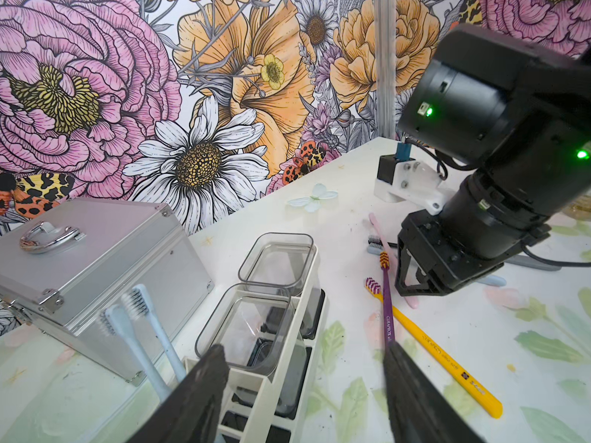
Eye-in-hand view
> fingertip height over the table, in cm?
20.8 centimeters
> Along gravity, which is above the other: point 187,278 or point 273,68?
Point 273,68
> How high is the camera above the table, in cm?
30.2 centimeters
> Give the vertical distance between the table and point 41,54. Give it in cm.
35.3 centimeters
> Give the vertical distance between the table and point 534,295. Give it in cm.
0.0 centimeters
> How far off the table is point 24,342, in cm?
0.0 centimeters
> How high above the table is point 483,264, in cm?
12.7 centimeters
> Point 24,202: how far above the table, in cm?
18.0 centimeters
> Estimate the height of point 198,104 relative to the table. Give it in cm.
23.2 centimeters
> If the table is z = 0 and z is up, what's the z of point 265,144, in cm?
11.1 centimeters
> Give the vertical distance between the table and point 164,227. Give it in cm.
13.9 centimeters
